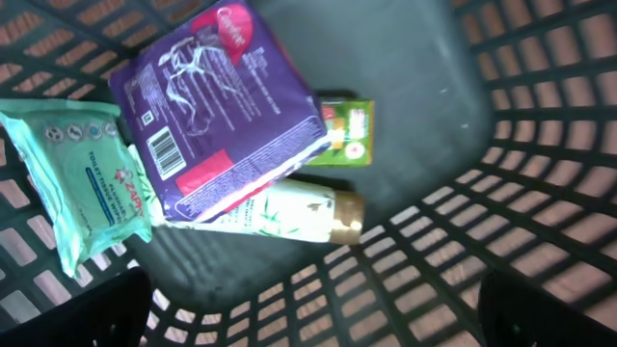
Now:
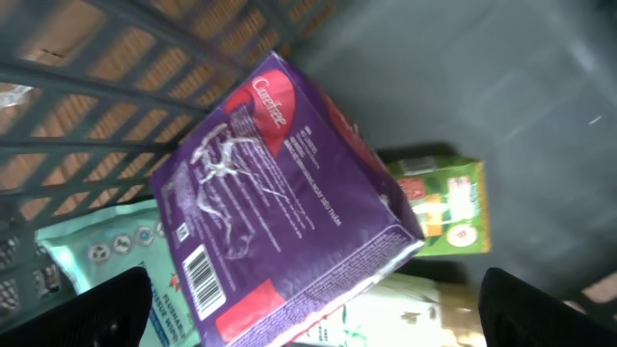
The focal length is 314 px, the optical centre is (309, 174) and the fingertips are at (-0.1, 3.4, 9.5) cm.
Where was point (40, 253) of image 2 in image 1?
out of view
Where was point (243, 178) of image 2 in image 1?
[208, 77]
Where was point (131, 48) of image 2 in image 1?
out of view
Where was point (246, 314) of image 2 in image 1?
[202, 174]
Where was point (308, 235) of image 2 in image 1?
[255, 119]
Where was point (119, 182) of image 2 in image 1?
[79, 74]
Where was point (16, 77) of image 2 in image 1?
out of view
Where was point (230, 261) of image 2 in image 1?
[192, 137]
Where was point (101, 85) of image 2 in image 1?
out of view
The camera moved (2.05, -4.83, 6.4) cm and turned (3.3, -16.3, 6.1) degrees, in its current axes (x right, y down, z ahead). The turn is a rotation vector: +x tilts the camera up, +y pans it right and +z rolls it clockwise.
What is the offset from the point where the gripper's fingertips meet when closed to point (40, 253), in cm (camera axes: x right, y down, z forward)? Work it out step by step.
Same point in image 1: out of view, so can't triangulate
Depth ~ 18.8 cm
Right of the camera ~ -16.4 cm
Down from the camera ~ 4.8 cm
Offset = (right, down, depth) - fingertips = (-16.4, 4.8, 18.8) - (-0.1, 3.4, 9.5) = (-16.3, 1.4, 9.3) cm
If I closed now, would that point be between the fingertips? no
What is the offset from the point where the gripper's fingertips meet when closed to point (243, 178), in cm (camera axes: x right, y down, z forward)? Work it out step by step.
Same point in image 1: (208, 77)
Lens distortion: small
Without the rotation = (208, 77) rotated by (-3.3, 16.3, -6.1) degrees = (293, 107)
Shift in y = 107 - 178 = -71 px
Pixels from centre = 107 - 174 = -67 px
Depth = (focal length * move down - pixels from centre * move ahead) / shift = (314 * (-4.83) - (-67) * 6.4) / (-71) = (-1516.62 - (-428.8)) / (-71) = -1087.82 / (-71) = 15.3 cm
Right of the camera = (x - centre x) * depth / focal length = (243 - 309) * 15.3 / 314 = -3.2 cm
Down from the camera = (y - centre y) * depth / focal length = (178 - 174) * 15.3 / 314 = 0.2 cm
Offset = (right, down, depth) - fingertips = (-3.2, 0.2, 15.3) - (-0.1, 3.4, 9.5) = (-3.1, -3.2, 5.8) cm
If I closed now, would that point be between the fingertips? no
